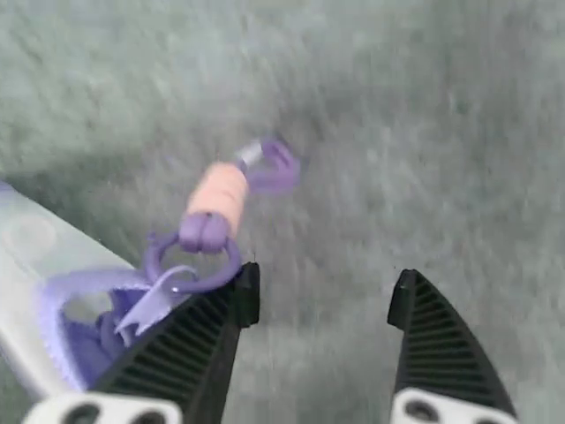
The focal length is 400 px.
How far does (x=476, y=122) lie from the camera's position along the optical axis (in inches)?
8.98

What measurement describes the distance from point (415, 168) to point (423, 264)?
0.057 m

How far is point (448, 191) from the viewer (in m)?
0.233

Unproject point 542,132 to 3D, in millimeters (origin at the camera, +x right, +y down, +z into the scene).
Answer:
(143, -46, 227)

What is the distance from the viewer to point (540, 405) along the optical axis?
9.66 inches

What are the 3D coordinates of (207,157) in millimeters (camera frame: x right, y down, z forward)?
(-49, -33, 236)

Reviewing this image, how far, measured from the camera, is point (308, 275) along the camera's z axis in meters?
0.241

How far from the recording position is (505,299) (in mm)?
238

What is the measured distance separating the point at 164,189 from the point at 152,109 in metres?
0.048

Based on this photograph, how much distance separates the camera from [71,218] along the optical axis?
243mm

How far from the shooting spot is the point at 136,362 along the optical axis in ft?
0.281

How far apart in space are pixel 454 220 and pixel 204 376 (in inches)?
7.50

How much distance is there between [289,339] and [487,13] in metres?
0.221

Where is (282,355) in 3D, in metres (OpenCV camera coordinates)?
(-0.005, 0.089, 0.248)

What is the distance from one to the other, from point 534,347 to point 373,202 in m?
0.131

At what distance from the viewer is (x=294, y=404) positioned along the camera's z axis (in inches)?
9.89

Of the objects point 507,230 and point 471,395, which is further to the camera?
point 507,230

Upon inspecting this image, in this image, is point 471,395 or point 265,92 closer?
point 471,395

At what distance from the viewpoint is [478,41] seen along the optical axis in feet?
0.735

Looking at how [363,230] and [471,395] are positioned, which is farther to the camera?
[363,230]

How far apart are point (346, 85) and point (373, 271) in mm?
111
